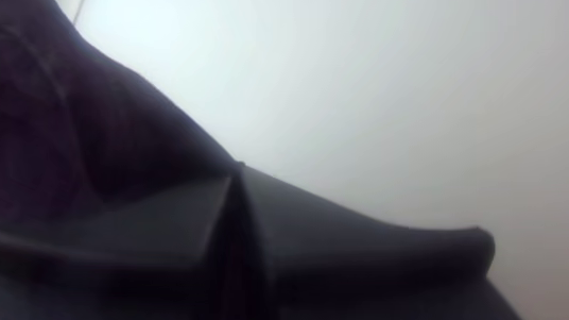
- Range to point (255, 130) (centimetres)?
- About 69.6 centimetres from the camera.
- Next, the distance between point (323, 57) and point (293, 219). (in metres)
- roughly 0.606 metres
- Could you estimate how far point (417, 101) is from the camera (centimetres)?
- Roughly 56.2 centimetres from the viewpoint.
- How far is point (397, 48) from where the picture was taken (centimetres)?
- Its depth is about 57.1 centimetres.
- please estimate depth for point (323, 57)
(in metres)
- Approximately 0.630 metres.
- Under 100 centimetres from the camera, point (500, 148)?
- yep
